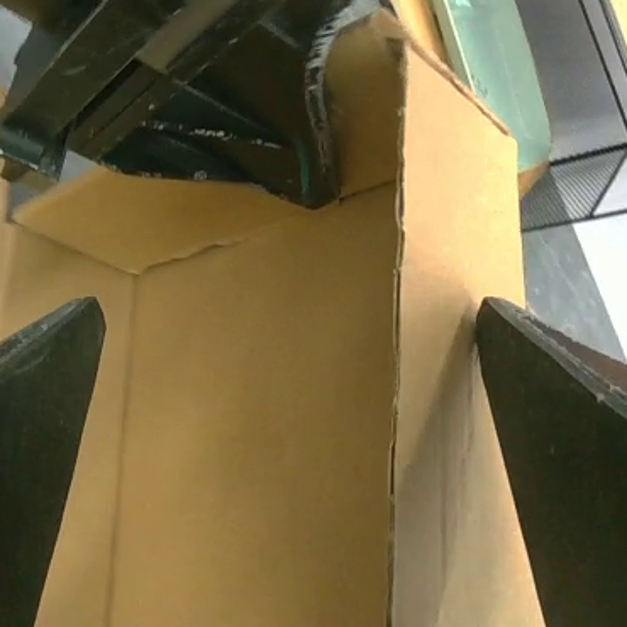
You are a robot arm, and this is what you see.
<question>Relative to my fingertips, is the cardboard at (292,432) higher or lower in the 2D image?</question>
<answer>Lower</answer>
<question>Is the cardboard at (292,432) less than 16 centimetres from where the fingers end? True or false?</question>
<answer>True</answer>
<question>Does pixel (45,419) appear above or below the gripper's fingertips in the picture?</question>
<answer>Below</answer>
